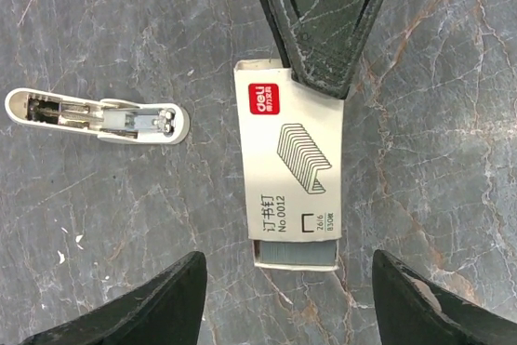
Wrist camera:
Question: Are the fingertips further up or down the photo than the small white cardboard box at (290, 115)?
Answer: Down.

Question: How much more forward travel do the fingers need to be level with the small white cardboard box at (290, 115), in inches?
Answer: 0.3 in.

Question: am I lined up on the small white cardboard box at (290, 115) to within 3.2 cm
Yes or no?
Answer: No.

